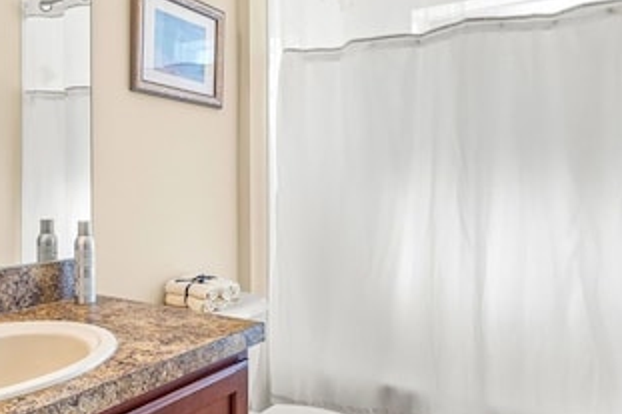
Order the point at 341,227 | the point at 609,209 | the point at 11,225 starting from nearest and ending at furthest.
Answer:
the point at 11,225, the point at 609,209, the point at 341,227

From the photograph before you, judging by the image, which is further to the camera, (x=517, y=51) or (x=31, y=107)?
(x=517, y=51)

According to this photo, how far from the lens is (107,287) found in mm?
1596

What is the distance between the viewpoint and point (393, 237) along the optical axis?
6.66 ft

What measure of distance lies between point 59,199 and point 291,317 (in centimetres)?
106

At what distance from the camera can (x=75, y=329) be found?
3.64ft

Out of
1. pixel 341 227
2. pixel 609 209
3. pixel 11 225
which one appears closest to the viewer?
pixel 11 225

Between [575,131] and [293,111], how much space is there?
0.97m

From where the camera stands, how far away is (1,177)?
1288mm

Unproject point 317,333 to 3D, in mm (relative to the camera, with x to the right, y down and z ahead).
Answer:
(15, 476, 2157)

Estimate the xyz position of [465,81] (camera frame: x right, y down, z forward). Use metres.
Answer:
(0.50, -0.41, 1.89)

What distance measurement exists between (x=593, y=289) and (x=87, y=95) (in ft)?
5.12

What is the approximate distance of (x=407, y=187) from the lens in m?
2.00

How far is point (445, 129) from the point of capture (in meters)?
1.93

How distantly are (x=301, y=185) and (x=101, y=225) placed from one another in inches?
32.5

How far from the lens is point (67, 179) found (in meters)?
1.44

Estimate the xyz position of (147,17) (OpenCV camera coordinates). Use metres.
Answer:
(-0.51, -0.59, 1.68)

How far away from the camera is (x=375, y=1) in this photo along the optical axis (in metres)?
2.04

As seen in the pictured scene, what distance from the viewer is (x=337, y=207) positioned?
2108 mm

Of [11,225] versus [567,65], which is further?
[567,65]

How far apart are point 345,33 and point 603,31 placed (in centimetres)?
83

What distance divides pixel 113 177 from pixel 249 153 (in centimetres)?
68

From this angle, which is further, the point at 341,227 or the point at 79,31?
the point at 341,227
